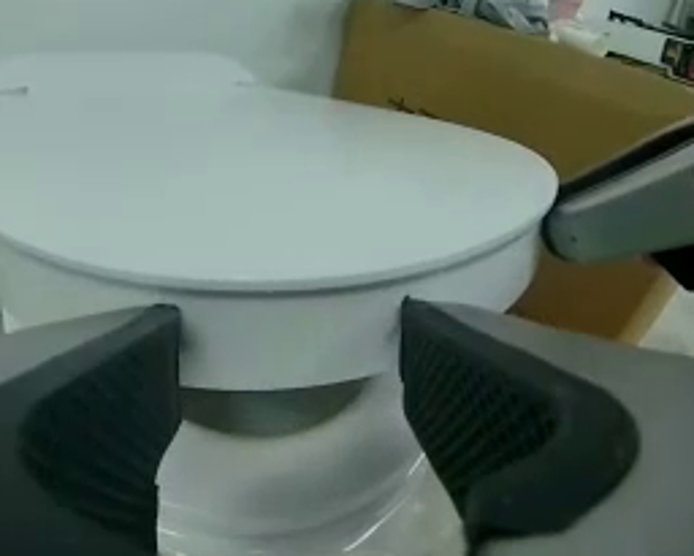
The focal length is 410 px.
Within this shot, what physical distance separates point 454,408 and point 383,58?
84.9cm

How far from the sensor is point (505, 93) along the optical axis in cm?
61.2

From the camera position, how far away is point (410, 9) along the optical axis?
68.3 cm

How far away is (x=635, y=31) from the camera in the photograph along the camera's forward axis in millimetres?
669

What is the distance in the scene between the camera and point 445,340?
0.282 feet

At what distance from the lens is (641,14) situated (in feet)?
6.448

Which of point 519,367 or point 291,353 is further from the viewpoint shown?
point 291,353

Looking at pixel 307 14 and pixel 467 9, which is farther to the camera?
pixel 307 14

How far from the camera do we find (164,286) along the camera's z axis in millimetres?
90

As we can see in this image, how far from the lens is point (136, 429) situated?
0.080 metres

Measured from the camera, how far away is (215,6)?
0.649 meters

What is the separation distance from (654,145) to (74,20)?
81.7 cm

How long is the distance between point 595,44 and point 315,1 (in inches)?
23.44

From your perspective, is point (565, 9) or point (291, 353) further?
point (565, 9)

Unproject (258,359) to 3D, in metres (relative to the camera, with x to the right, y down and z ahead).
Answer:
(-0.021, 0.021, 0.105)

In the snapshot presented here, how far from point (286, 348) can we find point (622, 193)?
0.411ft

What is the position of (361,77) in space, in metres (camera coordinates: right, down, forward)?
(0.043, -0.447, 0.852)
